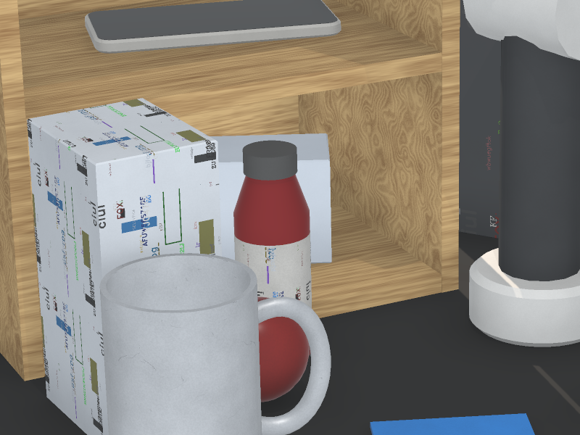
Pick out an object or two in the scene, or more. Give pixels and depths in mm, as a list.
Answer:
- mug (196, 349): 966 mm
- phone (209, 25): 1238 mm

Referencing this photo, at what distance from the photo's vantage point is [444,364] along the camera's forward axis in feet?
3.79

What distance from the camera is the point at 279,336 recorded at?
1.09 metres

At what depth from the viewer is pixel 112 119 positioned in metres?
1.07

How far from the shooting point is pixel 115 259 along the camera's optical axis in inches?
40.22

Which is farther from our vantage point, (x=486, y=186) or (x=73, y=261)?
(x=486, y=186)

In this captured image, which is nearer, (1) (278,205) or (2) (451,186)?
(1) (278,205)

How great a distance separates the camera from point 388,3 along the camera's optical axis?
125.1 cm

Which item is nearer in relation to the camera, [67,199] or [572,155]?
[67,199]

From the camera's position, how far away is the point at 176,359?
0.97 metres

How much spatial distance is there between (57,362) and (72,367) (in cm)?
2.0

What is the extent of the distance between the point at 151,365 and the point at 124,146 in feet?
0.39

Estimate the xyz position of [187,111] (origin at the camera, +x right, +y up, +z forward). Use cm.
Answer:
(-5.7, 5.9, 114.1)

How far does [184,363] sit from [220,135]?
16.95 inches

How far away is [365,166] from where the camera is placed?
1320 millimetres

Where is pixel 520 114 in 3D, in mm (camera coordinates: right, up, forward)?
(128, 57, 1145)

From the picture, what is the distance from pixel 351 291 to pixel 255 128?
0.20m

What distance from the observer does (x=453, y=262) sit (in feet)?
4.10
